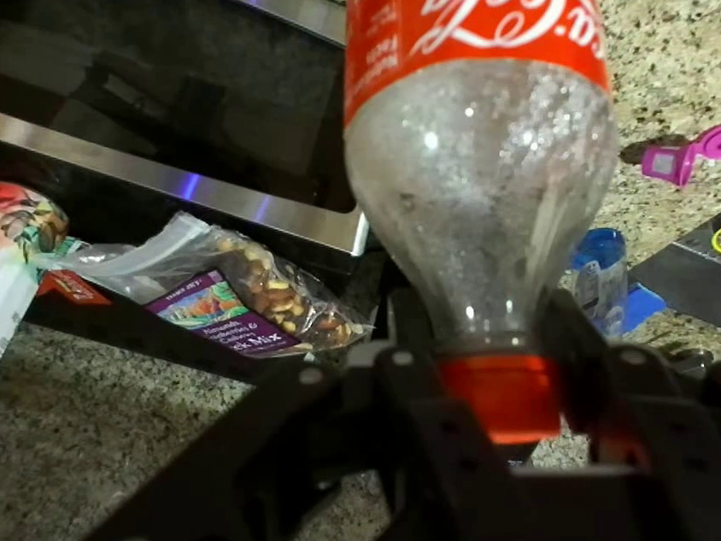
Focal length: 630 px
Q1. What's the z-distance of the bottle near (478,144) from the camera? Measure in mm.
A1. 144 mm

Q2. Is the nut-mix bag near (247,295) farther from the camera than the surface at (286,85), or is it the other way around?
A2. the surface at (286,85)

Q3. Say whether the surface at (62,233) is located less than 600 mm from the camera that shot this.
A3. yes

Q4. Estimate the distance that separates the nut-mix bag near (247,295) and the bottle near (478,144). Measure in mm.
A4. 326 mm

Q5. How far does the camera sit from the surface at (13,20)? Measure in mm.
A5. 507 mm

